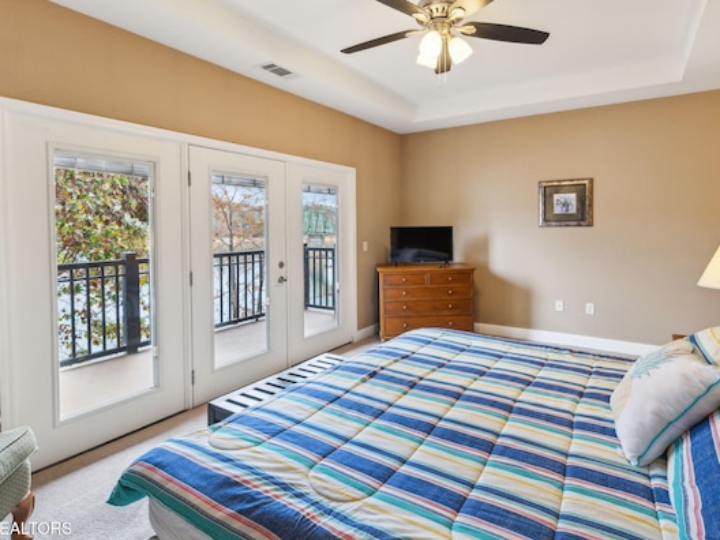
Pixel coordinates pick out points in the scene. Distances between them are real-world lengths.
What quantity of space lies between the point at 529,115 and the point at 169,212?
3.80 m

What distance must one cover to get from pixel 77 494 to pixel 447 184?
4.49 m

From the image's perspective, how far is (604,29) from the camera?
9.61ft

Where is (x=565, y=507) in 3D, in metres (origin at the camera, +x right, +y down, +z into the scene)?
(0.53, 0.62, 1.05)

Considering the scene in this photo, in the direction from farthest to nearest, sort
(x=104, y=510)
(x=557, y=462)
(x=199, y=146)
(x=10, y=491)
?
(x=199, y=146)
(x=104, y=510)
(x=10, y=491)
(x=557, y=462)

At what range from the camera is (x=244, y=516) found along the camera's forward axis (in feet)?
3.64

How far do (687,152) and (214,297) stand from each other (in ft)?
14.7

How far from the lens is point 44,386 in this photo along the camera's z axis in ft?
8.02

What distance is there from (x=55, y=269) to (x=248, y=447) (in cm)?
183

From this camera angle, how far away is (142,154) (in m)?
2.81

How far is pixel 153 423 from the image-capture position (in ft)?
9.75

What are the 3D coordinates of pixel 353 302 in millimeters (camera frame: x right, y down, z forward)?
(-60, 368, 4812)

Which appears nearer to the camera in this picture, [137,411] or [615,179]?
[137,411]

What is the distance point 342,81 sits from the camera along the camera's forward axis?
3765 millimetres

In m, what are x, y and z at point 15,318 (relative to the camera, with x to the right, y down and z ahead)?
(-1.82, 0.26, 2.32)

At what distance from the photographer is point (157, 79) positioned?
9.44 feet

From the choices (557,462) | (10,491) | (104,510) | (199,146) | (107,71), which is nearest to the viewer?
(557,462)

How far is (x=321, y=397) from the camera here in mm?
1783

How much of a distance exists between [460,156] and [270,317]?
119 inches

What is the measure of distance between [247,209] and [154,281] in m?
0.98

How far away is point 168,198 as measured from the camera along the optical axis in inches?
117

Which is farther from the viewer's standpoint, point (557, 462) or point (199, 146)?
point (199, 146)
